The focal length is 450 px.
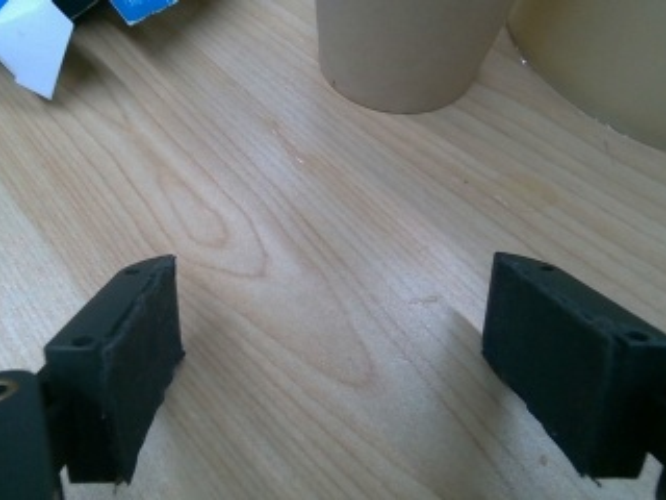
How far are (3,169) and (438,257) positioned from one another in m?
0.125

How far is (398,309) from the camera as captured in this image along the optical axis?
0.363ft

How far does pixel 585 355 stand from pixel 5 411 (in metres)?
0.074

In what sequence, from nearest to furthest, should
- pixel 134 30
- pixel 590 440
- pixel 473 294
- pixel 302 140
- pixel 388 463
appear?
pixel 590 440 < pixel 388 463 < pixel 473 294 < pixel 302 140 < pixel 134 30

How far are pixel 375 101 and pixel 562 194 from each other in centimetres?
6.0

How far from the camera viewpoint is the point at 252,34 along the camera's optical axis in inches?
6.30

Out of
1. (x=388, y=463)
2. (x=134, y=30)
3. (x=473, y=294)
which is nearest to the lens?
(x=388, y=463)

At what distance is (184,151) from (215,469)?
87 mm

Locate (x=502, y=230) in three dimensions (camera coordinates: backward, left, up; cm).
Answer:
(-12.5, -4.5, 0.5)

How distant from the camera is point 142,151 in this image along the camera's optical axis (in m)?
0.130

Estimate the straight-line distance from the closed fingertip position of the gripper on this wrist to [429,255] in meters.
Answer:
0.027

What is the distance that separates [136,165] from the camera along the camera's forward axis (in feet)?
0.416

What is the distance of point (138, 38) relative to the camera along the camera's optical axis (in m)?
0.155

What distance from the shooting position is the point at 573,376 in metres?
0.069

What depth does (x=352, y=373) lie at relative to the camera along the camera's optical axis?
102mm

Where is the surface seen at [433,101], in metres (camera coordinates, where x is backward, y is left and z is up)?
(-0.143, -0.031, 0.046)

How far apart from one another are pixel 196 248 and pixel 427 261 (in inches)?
2.34

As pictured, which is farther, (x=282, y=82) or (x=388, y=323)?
(x=282, y=82)

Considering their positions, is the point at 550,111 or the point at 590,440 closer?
the point at 590,440

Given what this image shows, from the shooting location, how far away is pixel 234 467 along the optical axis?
0.295 ft

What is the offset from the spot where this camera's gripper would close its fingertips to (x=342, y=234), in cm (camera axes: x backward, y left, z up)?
(-0.7, -0.4, 1.1)

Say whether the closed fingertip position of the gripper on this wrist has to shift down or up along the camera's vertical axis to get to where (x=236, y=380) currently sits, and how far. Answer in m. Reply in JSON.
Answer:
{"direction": "down", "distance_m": 0.022}

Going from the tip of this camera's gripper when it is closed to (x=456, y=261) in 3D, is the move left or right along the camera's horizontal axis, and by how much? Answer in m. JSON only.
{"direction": "right", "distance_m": 0.033}

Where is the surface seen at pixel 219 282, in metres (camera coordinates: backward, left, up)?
(-0.110, 0.028, -0.008)

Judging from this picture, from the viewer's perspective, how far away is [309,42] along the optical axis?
15.9 cm

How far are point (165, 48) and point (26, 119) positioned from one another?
5.2 cm

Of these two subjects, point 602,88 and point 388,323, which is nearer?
point 388,323
